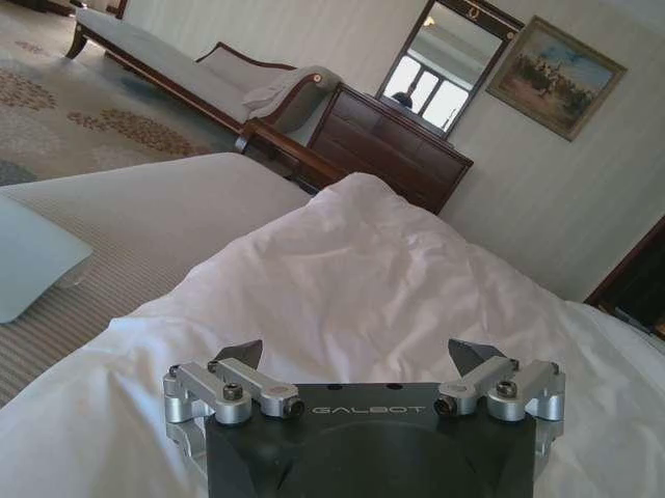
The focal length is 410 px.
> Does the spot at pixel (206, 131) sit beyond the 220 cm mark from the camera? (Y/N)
Y
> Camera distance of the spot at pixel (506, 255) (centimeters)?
Roughly 360.0 cm from the viewpoint.
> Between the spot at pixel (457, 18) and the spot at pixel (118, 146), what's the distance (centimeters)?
I'd say 260.5 cm.
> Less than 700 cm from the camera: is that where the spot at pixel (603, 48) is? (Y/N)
Y
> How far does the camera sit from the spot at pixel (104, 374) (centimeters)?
It's about 29.0 cm away.
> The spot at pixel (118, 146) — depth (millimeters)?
The depth is 2191 mm.
